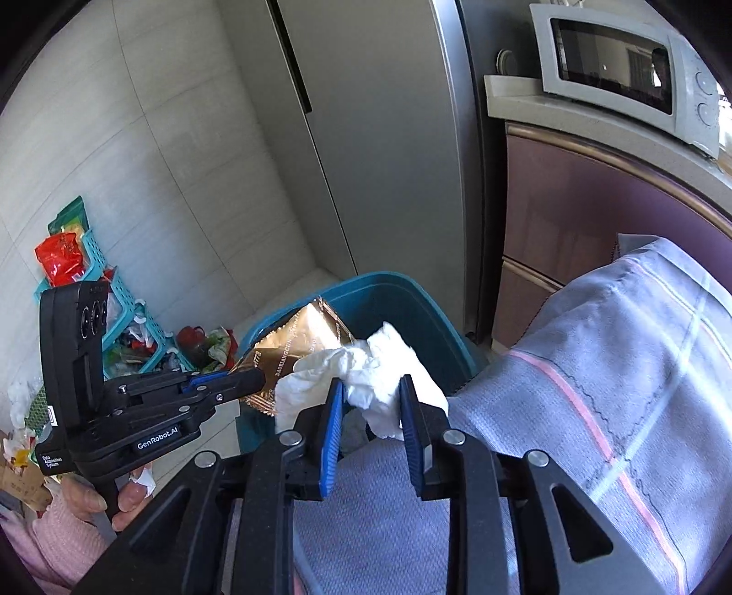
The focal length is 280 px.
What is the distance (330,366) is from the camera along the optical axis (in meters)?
0.126

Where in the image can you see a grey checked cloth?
(618,366)

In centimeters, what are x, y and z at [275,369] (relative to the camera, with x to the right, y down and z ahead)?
(-6.8, 3.7, 19.5)

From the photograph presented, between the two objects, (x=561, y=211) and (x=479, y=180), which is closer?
(x=561, y=211)

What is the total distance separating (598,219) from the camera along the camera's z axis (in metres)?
0.347

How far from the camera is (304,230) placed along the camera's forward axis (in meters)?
1.315

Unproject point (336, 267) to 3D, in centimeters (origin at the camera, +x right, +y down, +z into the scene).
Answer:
(-14.5, -23.1, 127.0)

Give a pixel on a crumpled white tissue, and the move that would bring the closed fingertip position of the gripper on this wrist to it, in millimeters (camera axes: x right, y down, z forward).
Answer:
(366,371), offset (-2, -14, -12)

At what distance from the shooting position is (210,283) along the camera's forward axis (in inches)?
46.26

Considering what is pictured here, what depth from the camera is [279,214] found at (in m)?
1.220

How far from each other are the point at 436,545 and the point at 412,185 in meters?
0.620

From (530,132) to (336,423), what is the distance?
1.763 feet

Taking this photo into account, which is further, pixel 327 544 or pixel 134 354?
pixel 134 354

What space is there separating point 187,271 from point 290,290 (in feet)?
1.795

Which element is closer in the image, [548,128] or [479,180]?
[548,128]

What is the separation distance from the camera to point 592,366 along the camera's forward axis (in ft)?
0.377

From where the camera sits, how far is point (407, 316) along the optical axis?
286 mm

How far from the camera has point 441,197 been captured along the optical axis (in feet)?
1.733

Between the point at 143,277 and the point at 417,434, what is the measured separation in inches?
52.50
